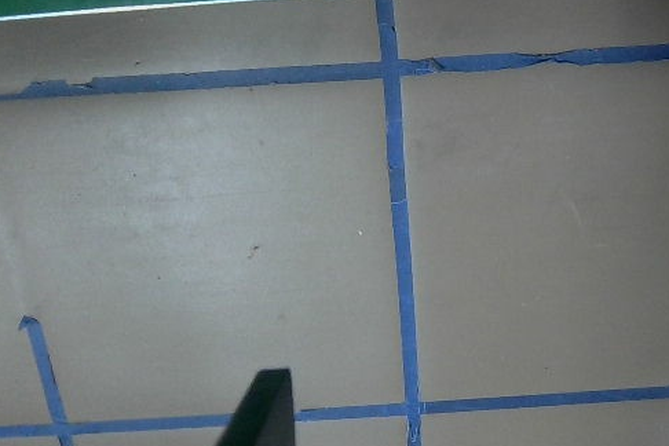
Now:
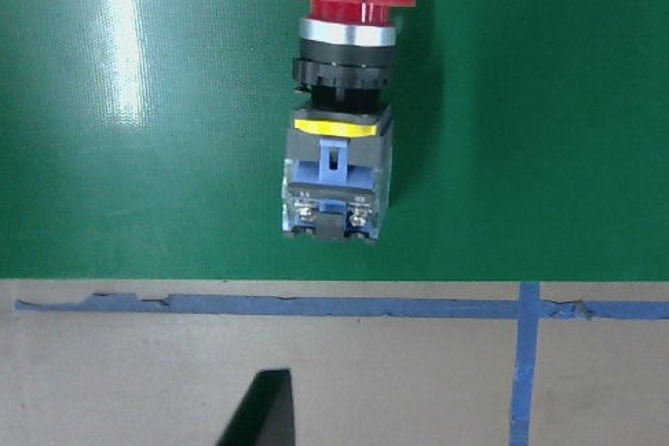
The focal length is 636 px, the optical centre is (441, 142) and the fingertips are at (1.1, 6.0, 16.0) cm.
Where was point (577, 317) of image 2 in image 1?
[431, 72]
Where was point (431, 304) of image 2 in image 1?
[310, 71]
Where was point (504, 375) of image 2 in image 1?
[378, 128]
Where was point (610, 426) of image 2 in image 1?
[472, 167]
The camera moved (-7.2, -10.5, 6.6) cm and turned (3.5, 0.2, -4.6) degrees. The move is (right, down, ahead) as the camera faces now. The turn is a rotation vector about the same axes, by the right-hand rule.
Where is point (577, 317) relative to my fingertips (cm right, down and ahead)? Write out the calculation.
Match in image 1: (431, 72)
Lens distortion: small
Without the rotation = (431, 72) rotated by (-3.5, -0.2, 4.6) degrees = (433, 110)
Parallax in y = 110 - 317 = -207 px
Pixels from centre = 110 - 142 = -32 px
Depth = (focal length * move down - pixels from centre * move ahead) / parallax = (636 * (-10.5) - (-32) * 6.6) / (-207) = (-6678 - (-211.2)) / (-207) = -6466.8 / (-207) = 31.2 cm
Right of the camera = (x - centre x) * depth / focal length = (577 - 441) * 31.2 / 636 = 6.7 cm
Down from the camera = (y - centre y) * depth / focal length = (317 - 142) * 31.2 / 636 = 8.6 cm
From the fingertips = (right, down, depth) - fingertips = (6.7, 8.6, 31.2) - (1.1, 6.0, 16.0) = (5.6, 2.6, 15.2) cm
Between the fingers? no
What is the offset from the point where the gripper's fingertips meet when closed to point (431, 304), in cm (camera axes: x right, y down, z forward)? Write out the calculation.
Match in image 1: (310, 71)
Lens distortion: small
Without the rotation = (310, 71) rotated by (-3.5, -0.2, 4.6) degrees = (313, 100)
Parallax in y = 100 - 304 = -204 px
Pixels from centre = 100 - 142 = -42 px
Depth = (focal length * move down - pixels from centre * move ahead) / parallax = (636 * (-10.5) - (-42) * 6.6) / (-204) = (-6678 - (-277.2)) / (-204) = -6400.8 / (-204) = 31.4 cm
Right of the camera = (x - centre x) * depth / focal length = (431 - 441) * 31.4 / 636 = -0.5 cm
Down from the camera = (y - centre y) * depth / focal length = (304 - 142) * 31.4 / 636 = 8.0 cm
From the fingertips = (right, down, depth) - fingertips = (-0.5, 8.0, 31.4) - (1.1, 6.0, 16.0) = (-1.6, 2.0, 15.4) cm
Between the fingers? no
